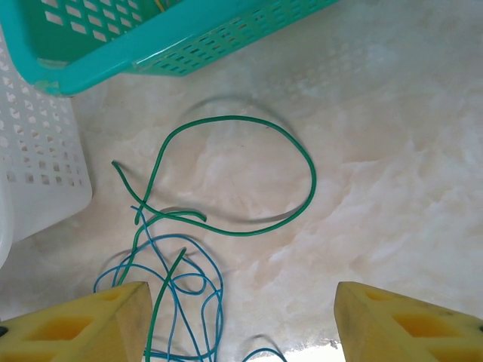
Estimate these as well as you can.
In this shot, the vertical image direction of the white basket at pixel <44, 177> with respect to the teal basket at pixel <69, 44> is down.
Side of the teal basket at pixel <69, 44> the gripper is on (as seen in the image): right
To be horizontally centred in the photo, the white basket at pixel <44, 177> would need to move right.
